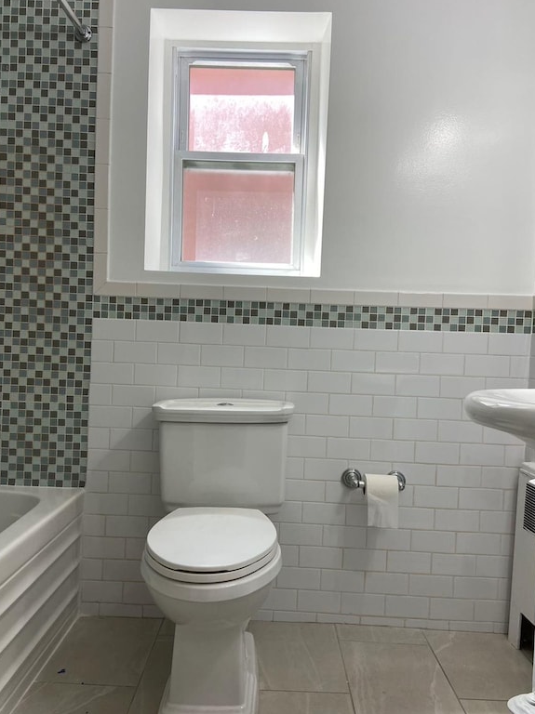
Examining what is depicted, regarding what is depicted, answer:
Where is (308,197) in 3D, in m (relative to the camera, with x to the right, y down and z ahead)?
(0.17, -0.67, 2.37)

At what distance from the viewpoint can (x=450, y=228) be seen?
83.5 inches

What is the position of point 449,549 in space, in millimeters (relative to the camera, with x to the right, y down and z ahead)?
(691, 732, 2131)

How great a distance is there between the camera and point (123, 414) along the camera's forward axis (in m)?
2.14

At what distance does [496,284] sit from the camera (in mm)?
2129

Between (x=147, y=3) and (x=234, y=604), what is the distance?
2086mm

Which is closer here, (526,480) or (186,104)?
(526,480)

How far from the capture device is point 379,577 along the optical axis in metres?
2.14

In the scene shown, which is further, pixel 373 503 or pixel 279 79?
pixel 279 79

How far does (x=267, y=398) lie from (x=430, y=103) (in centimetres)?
125

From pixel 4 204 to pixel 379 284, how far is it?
1.44 metres

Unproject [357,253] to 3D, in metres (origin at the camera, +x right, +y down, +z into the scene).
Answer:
(0.34, -0.39, 2.13)

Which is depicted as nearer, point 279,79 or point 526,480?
point 526,480

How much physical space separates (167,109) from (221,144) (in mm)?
261

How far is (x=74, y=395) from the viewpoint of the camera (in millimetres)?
2136

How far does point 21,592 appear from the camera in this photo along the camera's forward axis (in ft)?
5.18

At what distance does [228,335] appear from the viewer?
2131 millimetres

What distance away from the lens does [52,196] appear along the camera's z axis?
2111 mm

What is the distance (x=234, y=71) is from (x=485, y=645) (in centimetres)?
250

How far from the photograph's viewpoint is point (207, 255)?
241 cm

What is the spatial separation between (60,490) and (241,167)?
1495 millimetres
